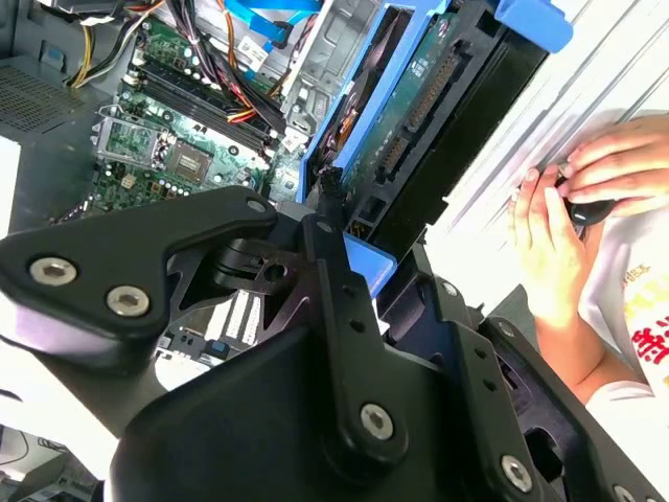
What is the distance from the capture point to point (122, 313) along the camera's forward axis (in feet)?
0.209

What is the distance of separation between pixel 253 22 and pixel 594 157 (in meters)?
0.375

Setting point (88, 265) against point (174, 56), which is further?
point (174, 56)

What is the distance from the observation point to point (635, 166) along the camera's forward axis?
0.400 meters

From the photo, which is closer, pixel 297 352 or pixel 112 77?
pixel 297 352

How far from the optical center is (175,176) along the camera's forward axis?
0.466 meters

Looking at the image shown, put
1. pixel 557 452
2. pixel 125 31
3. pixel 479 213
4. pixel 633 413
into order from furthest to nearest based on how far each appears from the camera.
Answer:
1. pixel 633 413
2. pixel 479 213
3. pixel 125 31
4. pixel 557 452

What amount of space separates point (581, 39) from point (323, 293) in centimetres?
45.6

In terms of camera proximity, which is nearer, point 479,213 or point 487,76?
point 487,76

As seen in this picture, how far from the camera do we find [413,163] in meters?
0.121

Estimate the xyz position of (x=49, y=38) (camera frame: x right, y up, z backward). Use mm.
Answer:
(-277, 206, -401)

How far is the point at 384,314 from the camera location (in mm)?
141

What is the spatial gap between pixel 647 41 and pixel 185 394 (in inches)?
20.77

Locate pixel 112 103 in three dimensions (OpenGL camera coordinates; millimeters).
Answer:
(-230, 153, -430)

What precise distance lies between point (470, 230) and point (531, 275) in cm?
9.0

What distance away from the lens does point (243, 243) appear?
0.338 ft

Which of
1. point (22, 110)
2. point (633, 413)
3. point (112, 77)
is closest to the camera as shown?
point (22, 110)

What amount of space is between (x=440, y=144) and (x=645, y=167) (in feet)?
1.302

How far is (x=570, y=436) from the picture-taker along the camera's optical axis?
89 millimetres

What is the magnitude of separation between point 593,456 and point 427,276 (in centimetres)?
6.3

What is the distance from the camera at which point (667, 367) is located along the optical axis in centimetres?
55.9

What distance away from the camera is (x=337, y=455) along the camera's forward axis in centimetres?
6.0

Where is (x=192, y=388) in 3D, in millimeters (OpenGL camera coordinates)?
(-21, -21, -62)
